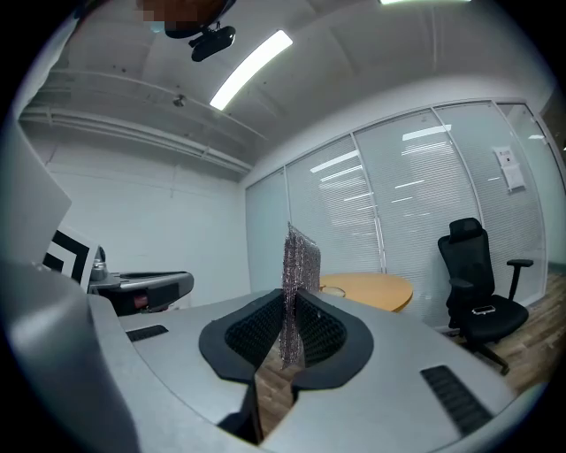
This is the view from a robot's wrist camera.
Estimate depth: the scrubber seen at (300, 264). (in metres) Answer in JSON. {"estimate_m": 0.12}
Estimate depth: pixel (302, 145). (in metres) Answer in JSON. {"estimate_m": 1.63}
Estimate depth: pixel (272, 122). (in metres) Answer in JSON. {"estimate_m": 2.06}
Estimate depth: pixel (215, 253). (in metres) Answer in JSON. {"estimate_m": 2.02}
